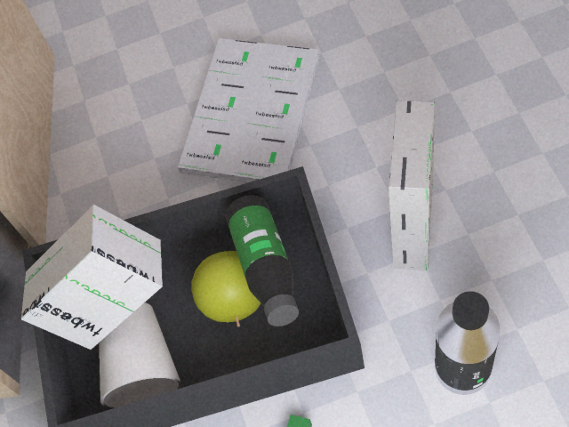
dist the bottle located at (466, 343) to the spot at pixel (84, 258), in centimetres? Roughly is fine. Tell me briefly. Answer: 34 centimeters
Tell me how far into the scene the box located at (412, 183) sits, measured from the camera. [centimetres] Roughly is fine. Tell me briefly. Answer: 82 centimeters, roughly.
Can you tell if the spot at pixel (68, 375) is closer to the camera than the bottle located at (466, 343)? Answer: No
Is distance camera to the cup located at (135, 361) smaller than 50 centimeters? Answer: No
